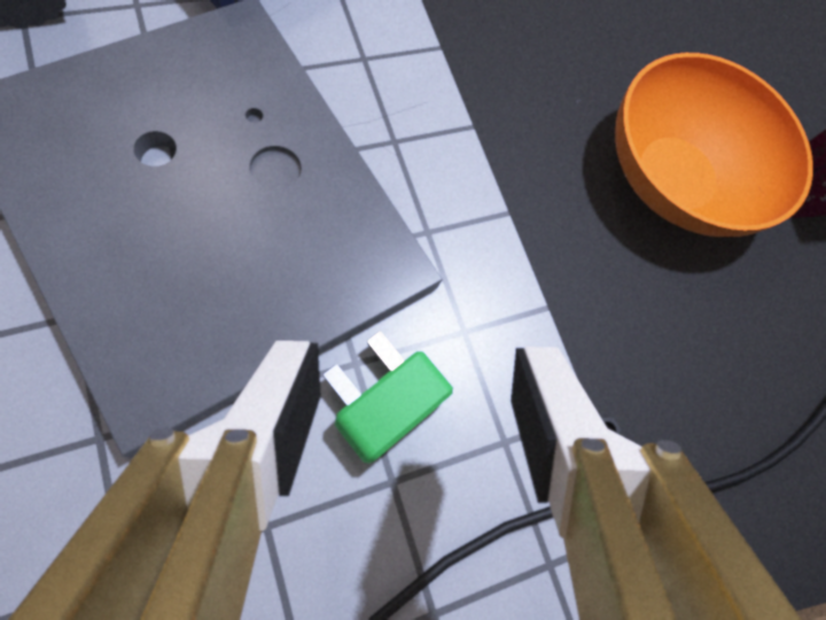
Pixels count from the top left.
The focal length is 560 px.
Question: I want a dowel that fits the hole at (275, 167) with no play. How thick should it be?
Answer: 2.2cm

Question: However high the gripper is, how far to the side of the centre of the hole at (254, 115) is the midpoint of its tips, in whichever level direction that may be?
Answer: 14.1cm

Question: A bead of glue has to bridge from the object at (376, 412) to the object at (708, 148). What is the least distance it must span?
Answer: 12.7cm

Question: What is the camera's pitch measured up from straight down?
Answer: 21 deg

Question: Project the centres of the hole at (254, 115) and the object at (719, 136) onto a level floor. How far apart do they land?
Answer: 21.4cm

